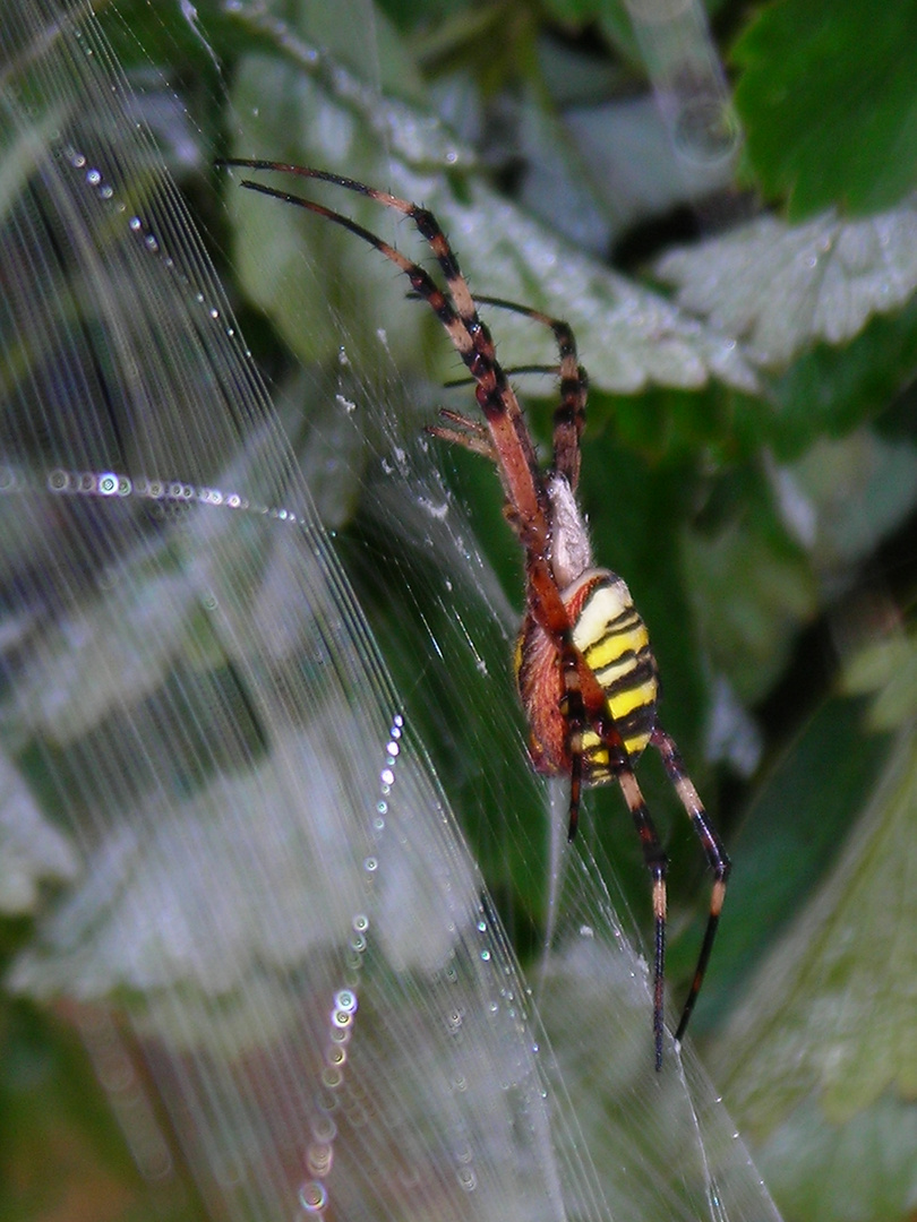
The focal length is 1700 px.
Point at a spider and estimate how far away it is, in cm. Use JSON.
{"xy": [562, 575], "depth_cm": 9.3}
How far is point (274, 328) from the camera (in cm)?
8.6
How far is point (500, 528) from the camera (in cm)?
9.6
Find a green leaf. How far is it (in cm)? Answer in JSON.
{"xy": [473, 223], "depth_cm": 9.9}
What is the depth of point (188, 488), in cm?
8.3
